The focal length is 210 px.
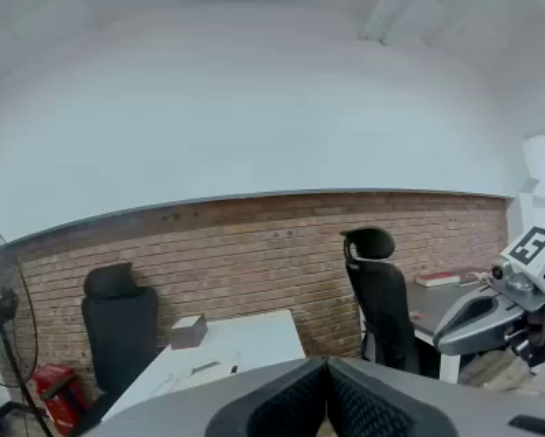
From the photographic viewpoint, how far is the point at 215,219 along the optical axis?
1.261 meters

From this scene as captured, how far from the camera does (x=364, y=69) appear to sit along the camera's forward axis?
4.506 ft

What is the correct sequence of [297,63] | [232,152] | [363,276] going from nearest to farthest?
[363,276], [232,152], [297,63]

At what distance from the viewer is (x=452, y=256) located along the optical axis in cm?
133.6

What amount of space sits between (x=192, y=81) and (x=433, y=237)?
6.826ft

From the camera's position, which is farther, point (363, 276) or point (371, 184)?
point (371, 184)

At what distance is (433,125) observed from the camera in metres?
1.346

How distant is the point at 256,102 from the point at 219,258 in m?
0.970

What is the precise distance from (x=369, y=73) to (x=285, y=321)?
72.62 inches

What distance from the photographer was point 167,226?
48.79 inches

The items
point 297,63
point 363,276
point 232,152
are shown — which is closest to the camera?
point 363,276

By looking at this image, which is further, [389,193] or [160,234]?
[389,193]

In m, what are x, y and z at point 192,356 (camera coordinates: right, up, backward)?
(-0.346, -0.529, -0.714)

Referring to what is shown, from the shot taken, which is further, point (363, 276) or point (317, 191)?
point (317, 191)

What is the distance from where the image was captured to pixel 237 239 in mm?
1250

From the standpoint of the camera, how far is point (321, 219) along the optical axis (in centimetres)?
129.9

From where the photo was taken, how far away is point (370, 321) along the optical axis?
0.862 meters

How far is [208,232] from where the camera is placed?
1248 millimetres

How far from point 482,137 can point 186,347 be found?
290.8cm

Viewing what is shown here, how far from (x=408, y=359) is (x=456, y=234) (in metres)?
1.372

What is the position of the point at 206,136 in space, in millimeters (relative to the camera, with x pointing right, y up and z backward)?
(-389, 474, -1203)

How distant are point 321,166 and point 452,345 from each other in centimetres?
117.0

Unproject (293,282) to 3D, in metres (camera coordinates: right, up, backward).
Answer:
(0.122, -0.394, -1.224)
